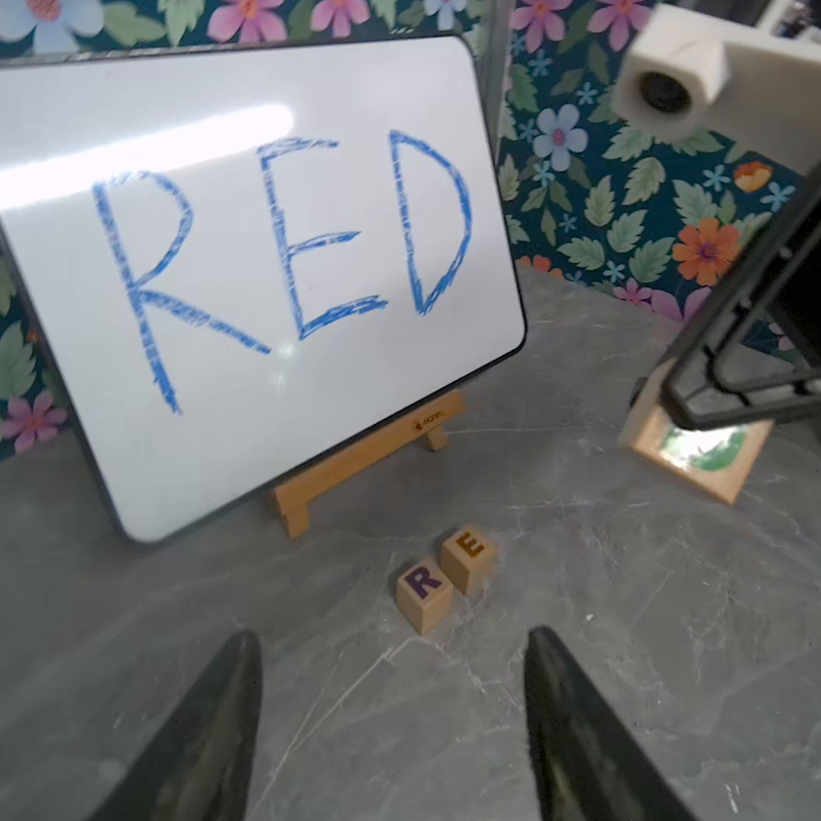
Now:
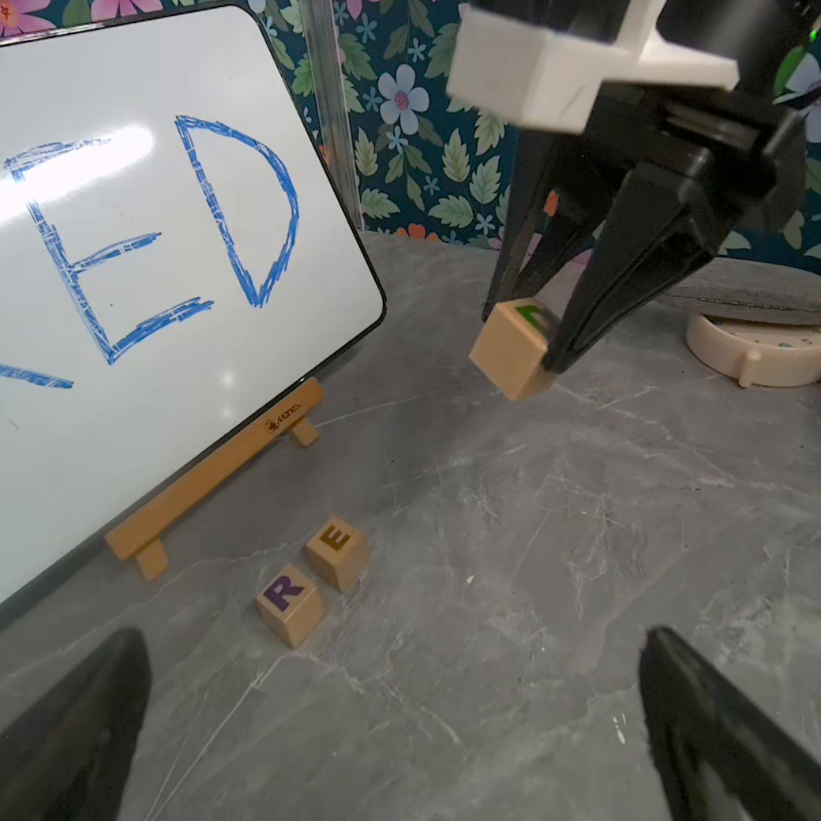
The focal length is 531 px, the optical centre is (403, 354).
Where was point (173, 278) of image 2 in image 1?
[361, 274]
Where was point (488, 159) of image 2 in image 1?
[634, 210]
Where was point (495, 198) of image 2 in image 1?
[632, 249]
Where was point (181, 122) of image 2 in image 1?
[393, 136]
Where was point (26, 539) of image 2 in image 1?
[212, 476]
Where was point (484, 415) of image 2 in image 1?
[607, 463]
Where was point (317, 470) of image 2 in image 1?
[444, 475]
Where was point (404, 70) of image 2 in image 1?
[568, 110]
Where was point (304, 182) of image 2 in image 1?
[480, 207]
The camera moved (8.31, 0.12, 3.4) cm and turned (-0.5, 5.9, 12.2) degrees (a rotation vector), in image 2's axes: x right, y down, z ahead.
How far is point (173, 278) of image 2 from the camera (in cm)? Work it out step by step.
Match in image 1: (361, 274)
Lens distortion: small
Without the rotation = (361, 274) rotated by (0.5, -5.9, -12.2) degrees = (289, 285)
Shift in x = 289 - 173 = 116 px
Pixels from centre = 289 - 403 = -114 px
Depth = (focal length · move right - pixels from centre · move ahead) / shift = (531 · 8.31 - (-114) · 3.4) / 116 = (4412.61 - (-387.6)) / 116 = 4800.21 / 116 = 41.4 cm
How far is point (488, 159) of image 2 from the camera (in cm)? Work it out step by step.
Match in image 1: (634, 210)
Lens distortion: small, but non-square pixels can throw off triangulation
Estimated depth ≈ 75.4 cm
